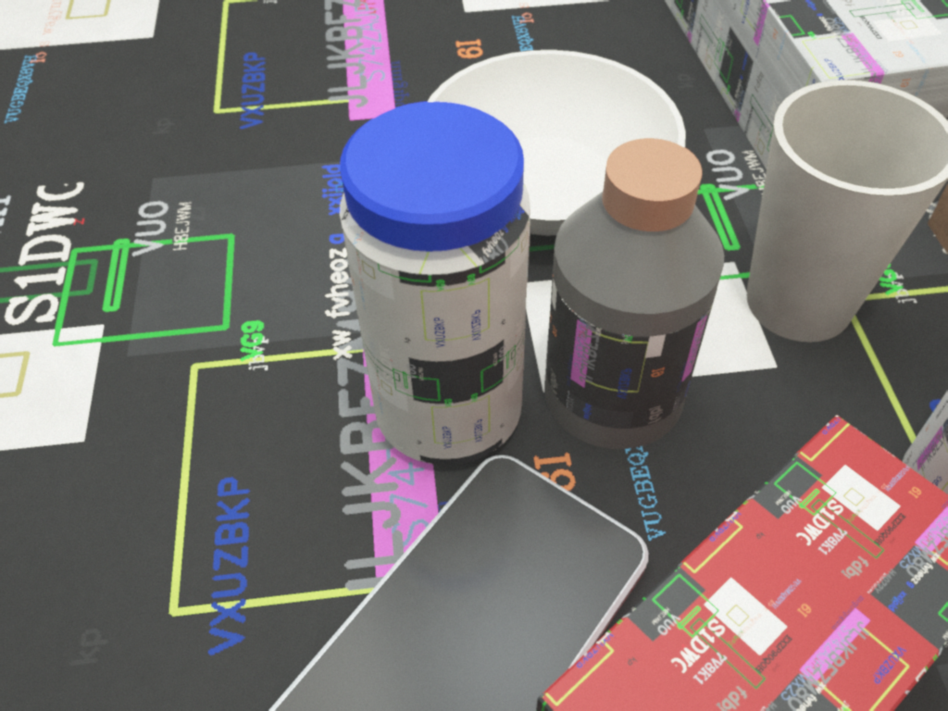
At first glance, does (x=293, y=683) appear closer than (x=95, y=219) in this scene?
Yes

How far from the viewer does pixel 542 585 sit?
12.65 inches

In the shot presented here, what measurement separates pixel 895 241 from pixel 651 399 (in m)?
0.110

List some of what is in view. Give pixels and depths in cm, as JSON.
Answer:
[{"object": "jar", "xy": [439, 275], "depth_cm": 27.1}, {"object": "cup", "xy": [830, 218], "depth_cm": 33.4}]

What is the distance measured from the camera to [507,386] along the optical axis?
333mm

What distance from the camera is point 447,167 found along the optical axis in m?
0.269

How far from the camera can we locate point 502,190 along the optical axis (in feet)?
0.863

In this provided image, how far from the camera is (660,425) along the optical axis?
359 mm

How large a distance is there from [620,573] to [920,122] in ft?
0.676

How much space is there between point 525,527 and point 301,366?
12.4cm

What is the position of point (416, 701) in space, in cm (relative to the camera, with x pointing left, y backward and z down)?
(1.9, -29.7, 11.2)

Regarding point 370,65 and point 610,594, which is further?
point 370,65

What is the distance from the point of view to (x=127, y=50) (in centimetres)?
54.0

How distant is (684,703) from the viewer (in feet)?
0.752

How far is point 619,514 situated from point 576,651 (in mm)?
60

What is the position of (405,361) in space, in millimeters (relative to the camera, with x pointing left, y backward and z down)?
(23, -307, 2)

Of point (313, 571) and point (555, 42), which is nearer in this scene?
point (313, 571)

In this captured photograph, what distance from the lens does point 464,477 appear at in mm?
358
